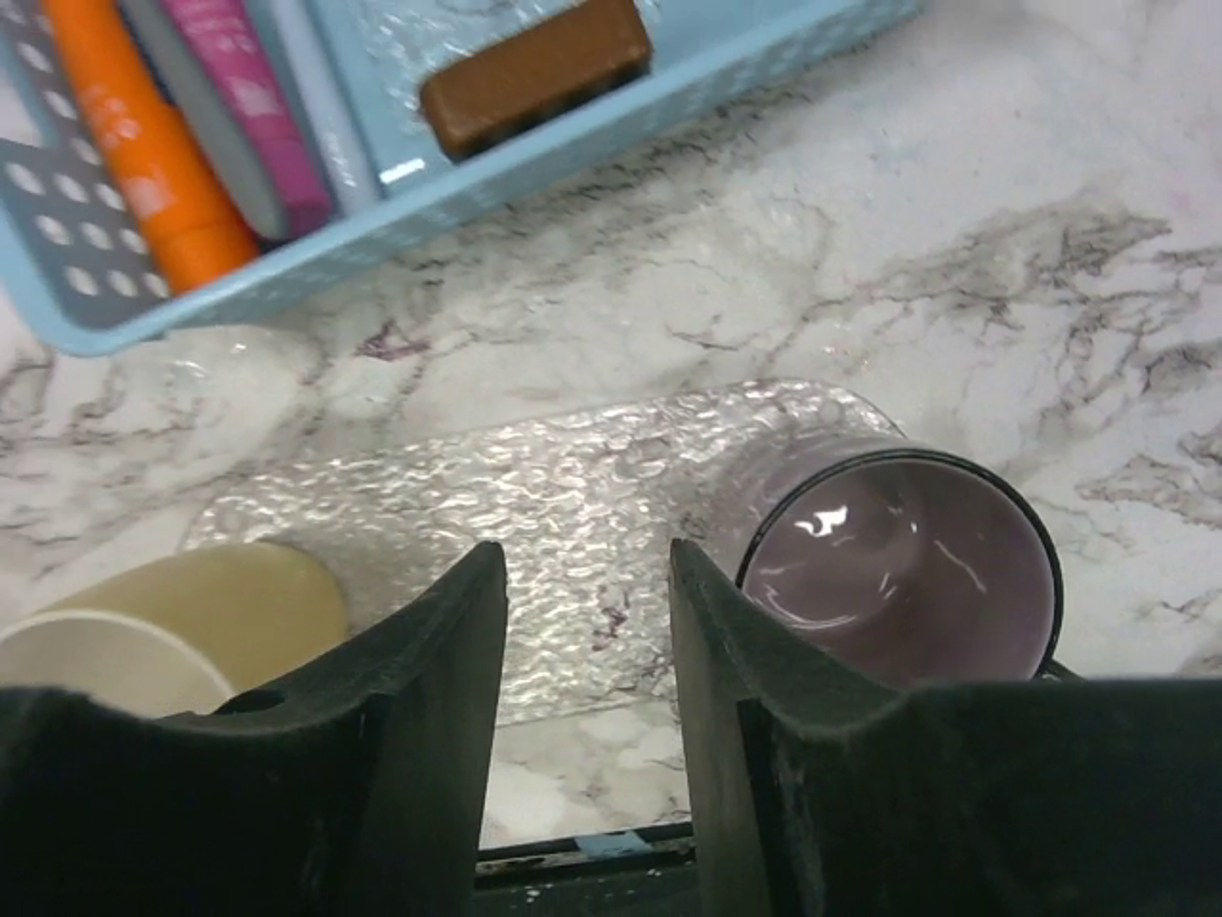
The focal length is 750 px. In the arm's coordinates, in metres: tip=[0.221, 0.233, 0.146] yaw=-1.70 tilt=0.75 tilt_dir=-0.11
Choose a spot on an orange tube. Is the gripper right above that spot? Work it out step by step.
Orange tube: pixel (193, 228)
Going straight down, the gripper lands at: (610, 473)
Error right in the picture ≈ -0.124 m
Error up in the picture ≈ 0.084 m
Picture right, in the arm's axes = (cos(yaw), sin(yaw)) = (cos(-1.70), sin(-1.70)) = (-0.129, -0.992)
Picture up, in the arm's axes = (-sin(yaw), cos(yaw)) = (0.992, -0.129)
Move = error right × picture right + error up × picture up = -0.124 × (-0.129, -0.992) + 0.084 × (0.992, -0.129) = (0.099, 0.112) m
Goal = tip + move = (0.221, 0.233) + (0.099, 0.112) = (0.320, 0.345) m
Length of the move = √(0.099² + 0.112²) = 0.149 m
Lined up (within 0.02 m)? 0.149 ≥ 0.02, so no
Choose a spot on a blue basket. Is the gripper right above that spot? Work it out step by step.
Blue basket: pixel (83, 281)
Going straight down, the gripper lands at: (610, 473)
Error right in the picture ≈ -0.140 m
Error up in the picture ≈ 0.064 m
Picture right, in the arm's axes = (cos(yaw), sin(yaw)) = (cos(-1.70), sin(-1.70)) = (-0.129, -0.992)
Picture up, in the arm's axes = (-sin(yaw), cos(yaw)) = (0.992, -0.129)
Move = error right × picture right + error up × picture up = -0.140 × (-0.129, -0.992) + 0.064 × (0.992, -0.129) = (0.082, 0.131) m
Goal = tip + move = (0.221, 0.233) + (0.082, 0.131) = (0.303, 0.364) m
Length of the move = √(0.082² + 0.131²) = 0.155 m
Lined up (within 0.02 m)? 0.155 ≥ 0.02, so no
